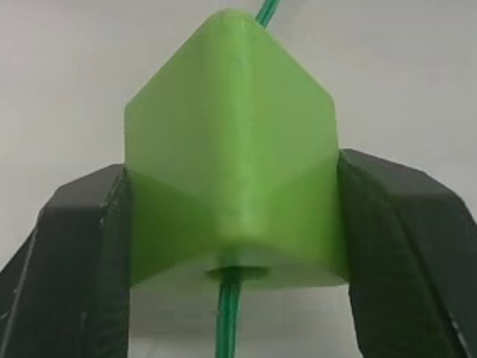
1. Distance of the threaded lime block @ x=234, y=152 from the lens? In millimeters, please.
79
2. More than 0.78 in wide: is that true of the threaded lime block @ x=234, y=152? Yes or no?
yes
